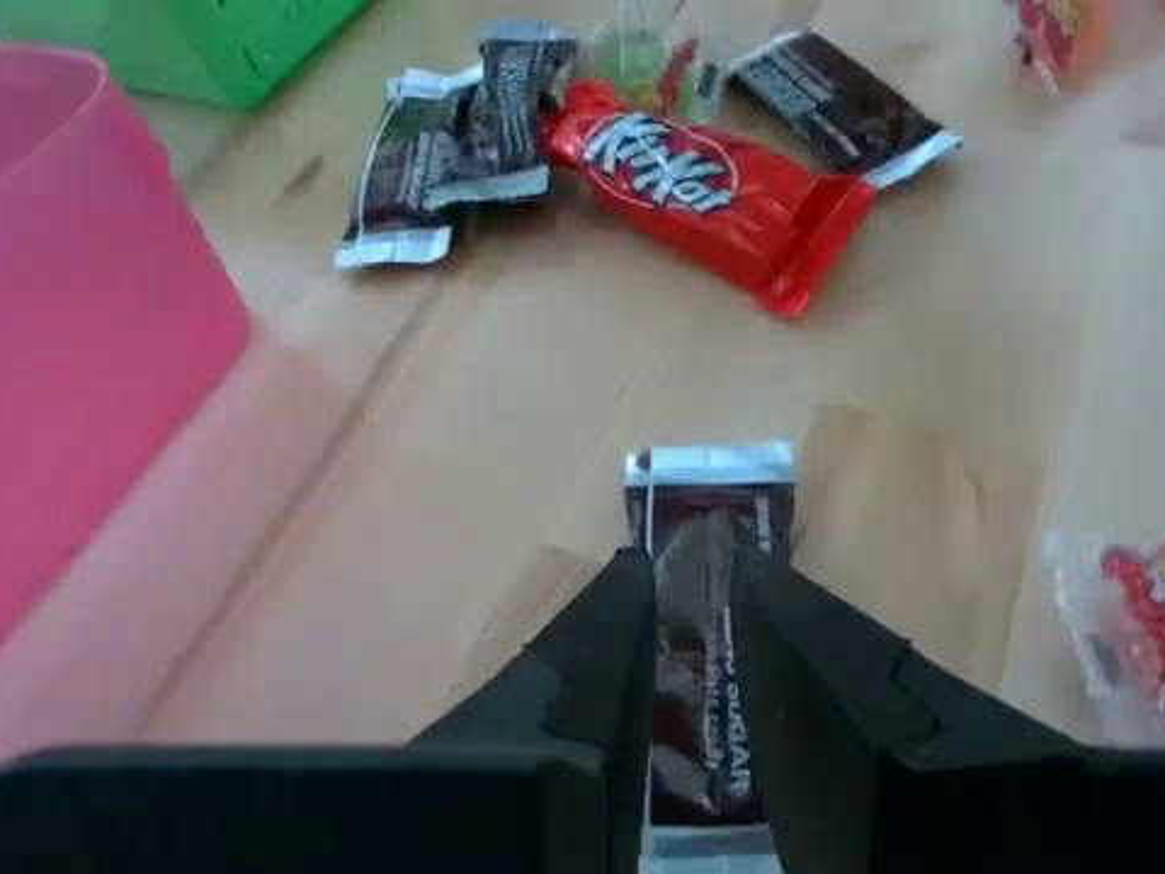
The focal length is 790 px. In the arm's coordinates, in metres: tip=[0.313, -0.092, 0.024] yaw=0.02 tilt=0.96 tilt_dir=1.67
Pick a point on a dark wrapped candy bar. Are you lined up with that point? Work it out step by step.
Dark wrapped candy bar: pixel (705, 496)
Spot straight below the gripper: (701, 640)
Offset right in the picture ≈ 0.003 m
Offset up in the picture ≈ 0.026 m
Picture right, in the arm's axes = (cos(yaw), sin(yaw)) = (cos(0.02), sin(0.02)) = (1.000, 0.020)
Picture up, in the arm's axes = (-sin(yaw), cos(yaw)) = (-0.020, 1.000)
Move = offset right × picture right + offset up × picture up = 0.003 × (1.000, 0.020) + 0.026 × (-0.020, 1.000) = (0.002, 0.026) m
Goal = tip + move = (0.313, -0.092) + (0.002, 0.026) = (0.315, -0.066) m
Length of the move = √(0.002² + 0.026²) = 0.026 m
Lined up (within 0.02 m)? 0.026 ≥ 0.02, so no
